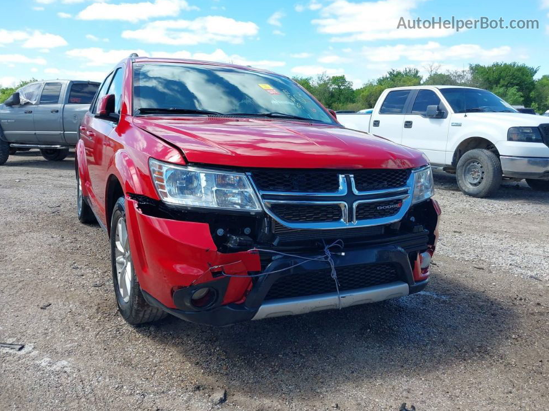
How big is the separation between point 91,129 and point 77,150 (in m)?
0.95

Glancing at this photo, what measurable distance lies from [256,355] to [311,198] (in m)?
0.99

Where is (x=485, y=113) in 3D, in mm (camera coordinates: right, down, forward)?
(3580, -1559, 8456)

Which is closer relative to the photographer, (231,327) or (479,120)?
(231,327)

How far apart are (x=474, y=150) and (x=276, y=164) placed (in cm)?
673

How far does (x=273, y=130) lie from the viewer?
3.11m

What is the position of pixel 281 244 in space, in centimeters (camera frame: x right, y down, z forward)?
(4, 21, 262)

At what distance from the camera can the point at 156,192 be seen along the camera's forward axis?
2.56m

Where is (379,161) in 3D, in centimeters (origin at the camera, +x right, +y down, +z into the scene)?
(60, -25, 286)

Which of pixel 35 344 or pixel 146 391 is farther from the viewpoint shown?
pixel 35 344

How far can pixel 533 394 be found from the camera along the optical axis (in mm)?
2558

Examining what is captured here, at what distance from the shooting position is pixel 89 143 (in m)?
4.53

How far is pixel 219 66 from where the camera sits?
4333 mm

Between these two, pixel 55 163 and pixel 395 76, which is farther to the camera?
pixel 395 76

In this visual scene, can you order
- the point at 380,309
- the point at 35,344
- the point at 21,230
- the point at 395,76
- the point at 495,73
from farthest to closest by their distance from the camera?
1. the point at 395,76
2. the point at 495,73
3. the point at 21,230
4. the point at 380,309
5. the point at 35,344

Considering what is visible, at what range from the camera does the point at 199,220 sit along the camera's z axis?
8.38 feet

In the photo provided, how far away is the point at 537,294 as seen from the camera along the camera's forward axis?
4004 millimetres

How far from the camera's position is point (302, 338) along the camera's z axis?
311cm

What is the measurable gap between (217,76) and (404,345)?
251 centimetres

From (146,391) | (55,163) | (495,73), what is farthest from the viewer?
(495,73)

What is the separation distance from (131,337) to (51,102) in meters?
9.83

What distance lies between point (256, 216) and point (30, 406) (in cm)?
140

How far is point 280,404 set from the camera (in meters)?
2.43
